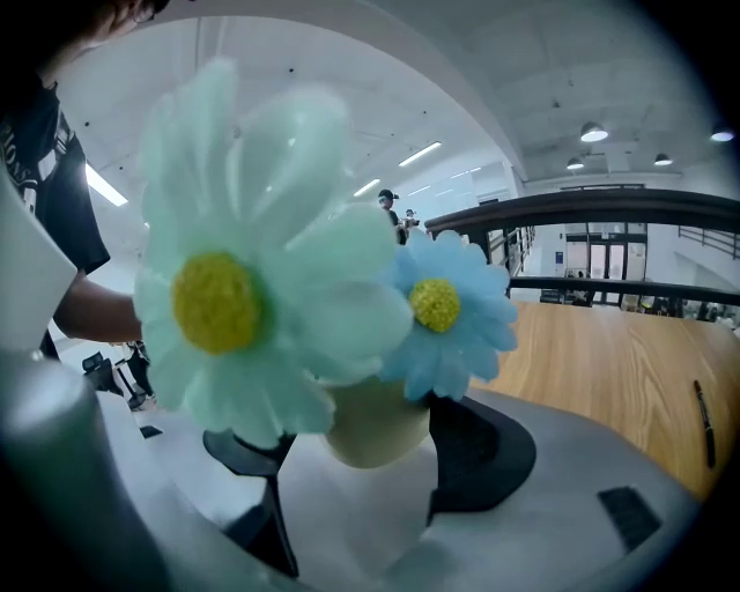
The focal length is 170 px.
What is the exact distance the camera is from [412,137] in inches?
137.54

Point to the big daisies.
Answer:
(242,302)

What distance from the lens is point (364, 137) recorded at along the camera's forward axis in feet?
10.900

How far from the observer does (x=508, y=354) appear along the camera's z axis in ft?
0.807

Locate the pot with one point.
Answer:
[372, 421]

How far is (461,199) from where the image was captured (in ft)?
13.184

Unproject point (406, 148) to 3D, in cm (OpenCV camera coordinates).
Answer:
(113.2, -423.5, 401.0)

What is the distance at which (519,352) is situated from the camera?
0.784ft

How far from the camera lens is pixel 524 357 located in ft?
0.735

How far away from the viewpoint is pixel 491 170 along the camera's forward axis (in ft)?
11.306

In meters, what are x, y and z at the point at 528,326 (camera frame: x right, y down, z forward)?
(0.337, 0.060, 0.284)

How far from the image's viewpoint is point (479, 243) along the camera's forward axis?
19.50 inches
